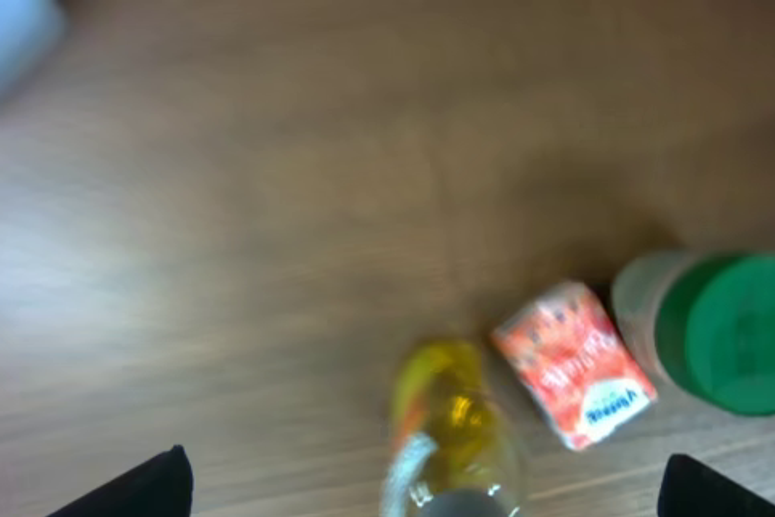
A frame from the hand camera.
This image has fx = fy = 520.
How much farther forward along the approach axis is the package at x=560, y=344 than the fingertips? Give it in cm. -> 15.3
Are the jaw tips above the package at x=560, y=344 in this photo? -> no
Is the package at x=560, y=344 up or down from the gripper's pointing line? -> down
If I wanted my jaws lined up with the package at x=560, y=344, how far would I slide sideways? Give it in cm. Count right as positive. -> +6.7
